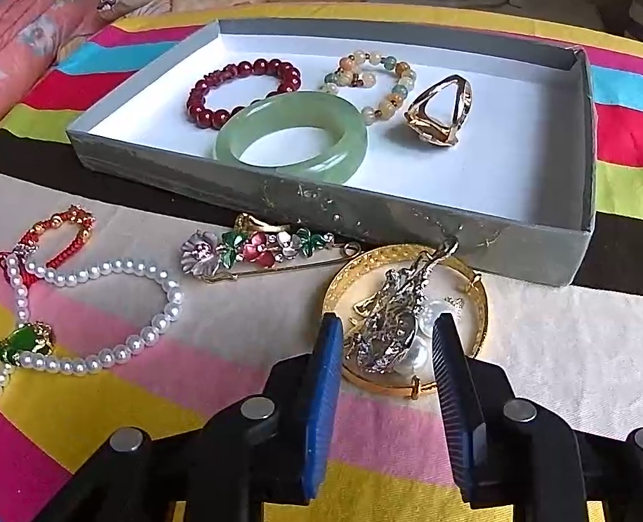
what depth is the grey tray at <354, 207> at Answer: 16.3 cm
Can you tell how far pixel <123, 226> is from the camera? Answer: 21.3 cm
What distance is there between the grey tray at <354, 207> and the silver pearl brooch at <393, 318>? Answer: 4.7 cm
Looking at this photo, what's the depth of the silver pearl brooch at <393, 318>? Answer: 14.1 cm
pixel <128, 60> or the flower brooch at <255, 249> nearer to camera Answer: the flower brooch at <255, 249>
